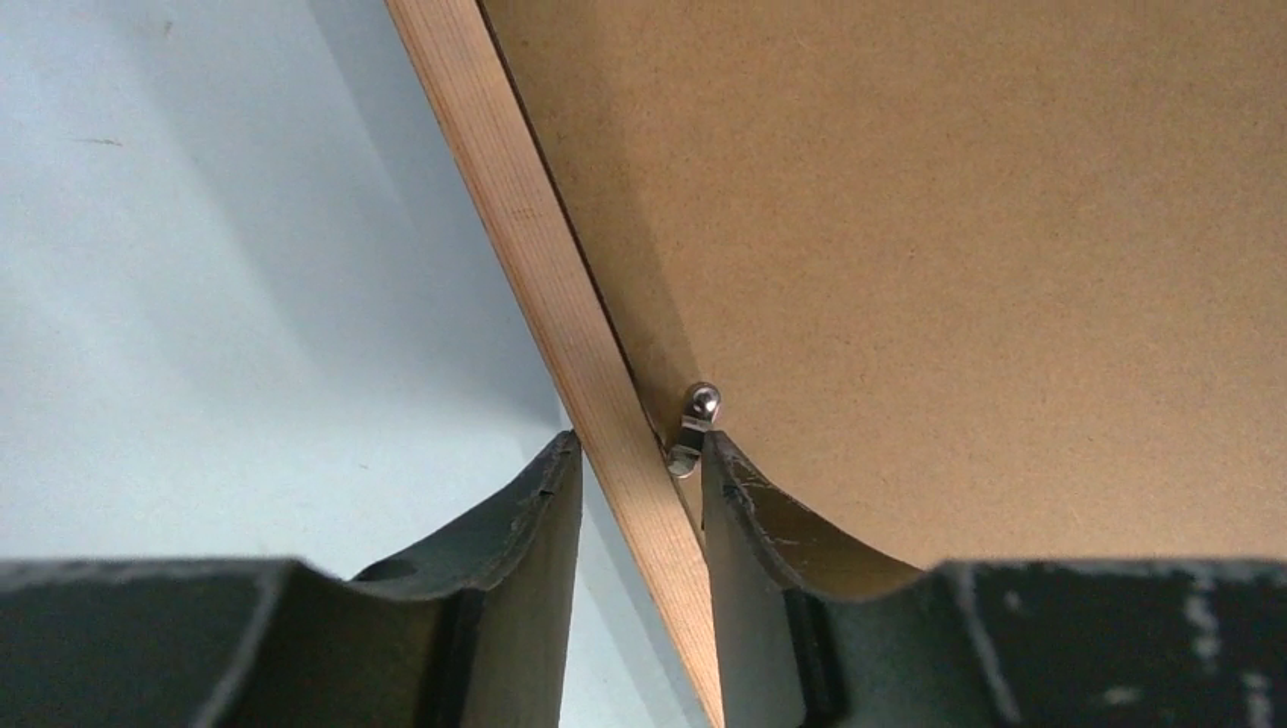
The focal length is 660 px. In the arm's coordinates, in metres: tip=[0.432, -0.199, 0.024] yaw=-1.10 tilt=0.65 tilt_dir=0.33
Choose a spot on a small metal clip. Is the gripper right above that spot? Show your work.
Small metal clip: pixel (695, 417)
Going straight down, the gripper lands at: (641, 448)
Offset right in the picture: about 0.013 m
Offset up in the picture: about 0.006 m
Picture right, in the arm's axes = (cos(yaw), sin(yaw)) = (cos(-1.10), sin(-1.10)) = (0.454, -0.891)
Picture up, in the arm's axes = (-sin(yaw), cos(yaw)) = (0.891, 0.454)
Move = offset right * picture right + offset up * picture up = 0.013 * (0.454, -0.891) + 0.006 * (0.891, 0.454) = (0.011, -0.009) m
Goal = tip + move = (0.432, -0.199) + (0.011, -0.009) = (0.443, -0.208) m
Distance to move = sqrt(0.011^2 + (-0.009)^2) = 0.014 m
Lined up (within 0.02 m)? 0.014 < 0.02, so yes
